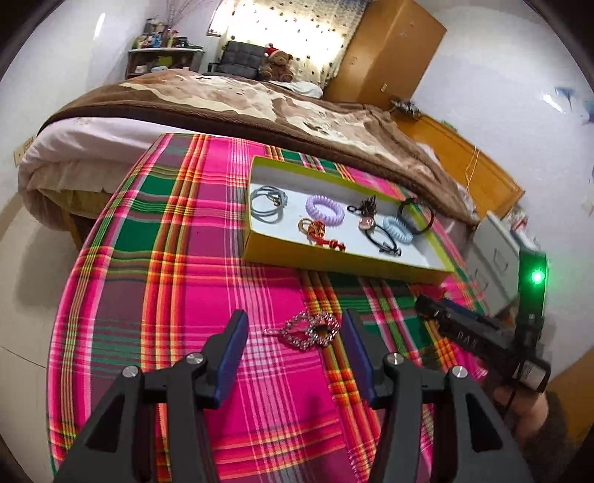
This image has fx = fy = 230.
Say how far the plaid cloth at <178, 260> is from the brown blanket at <260, 100>.
1) 1044 millimeters
2) 2036 millimeters

1)

Tell me which of the brown blanket at <260, 100> and the sparkly rhinestone hair clip at <310, 331> sits nearer to the lens.
1) the sparkly rhinestone hair clip
2) the brown blanket

1)

Distance of the plaid cloth at <178, 260> from camera < 70 millimeters?
1) Yes
2) No

2)

The spot at pixel <265, 160> and the yellow-green box at <334, 266>: which is further from the camera?
1) the spot at pixel <265, 160>
2) the yellow-green box at <334, 266>

1)

The spot at pixel <306, 122> closer than 1900 millimeters to the lens?
1) No
2) Yes

2)

Give an estimate of the distance between the sparkly rhinestone hair clip at <310, 331> and the yellow-green box at <334, 266>.
1) 70 millimeters
2) 211 millimeters
3) 368 millimeters
4) 121 millimeters

1)

Work out how far the spot at pixel <109, 207> is from the spot at pixel <319, 307>.
1) 74 millimeters
2) 383 millimeters
3) 128 millimeters
4) 221 millimeters

4)

